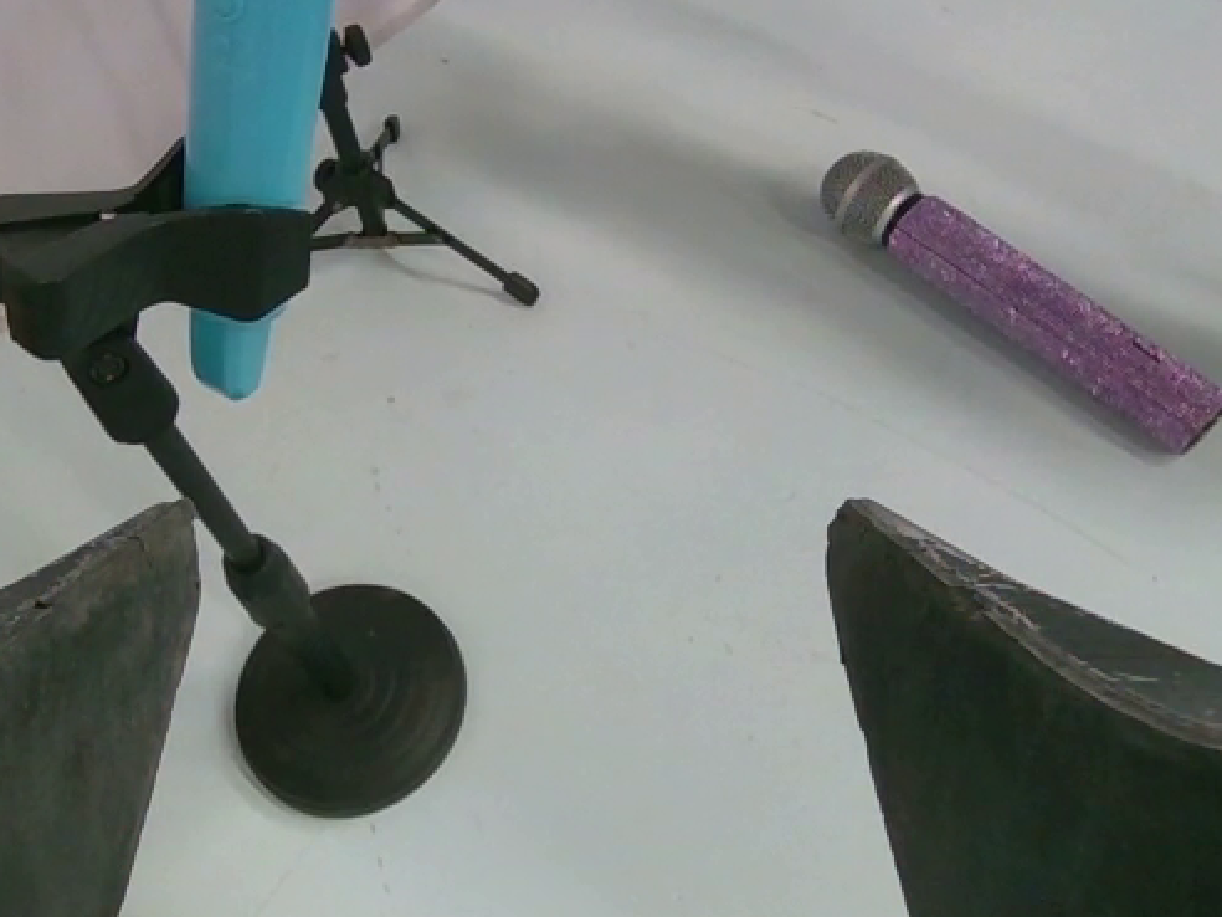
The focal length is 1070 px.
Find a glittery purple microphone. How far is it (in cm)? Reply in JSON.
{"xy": [1036, 311], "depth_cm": 54.9}
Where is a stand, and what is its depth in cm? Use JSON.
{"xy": [356, 187], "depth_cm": 62.8}
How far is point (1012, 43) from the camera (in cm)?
71.5
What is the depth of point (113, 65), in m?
0.684
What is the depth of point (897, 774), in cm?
12.2
